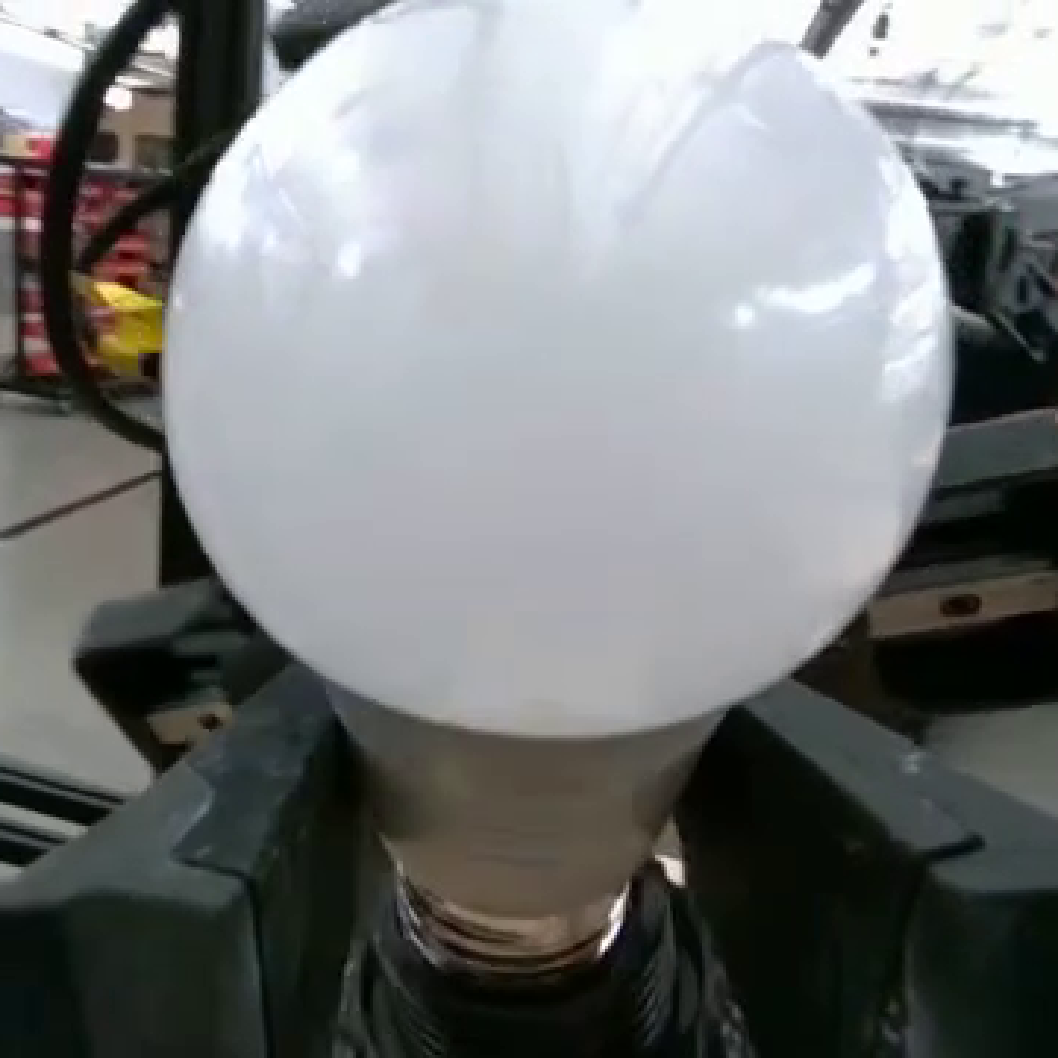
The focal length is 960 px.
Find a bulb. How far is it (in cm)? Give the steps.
Position in the image: (559, 318)
Edge pixels: (312, 664), (804, 56)
Size in pixels = sqrt((804 - 312)**2 + (664 - 56)**2) = 782 px
Physical size ~ 5.1 cm
Distance = focal length * physical size / size in pixels = 960 * 5.1 / 782 = 6.3 cm
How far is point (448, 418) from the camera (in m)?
0.060
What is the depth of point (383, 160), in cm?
6.0
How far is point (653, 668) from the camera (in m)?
0.063
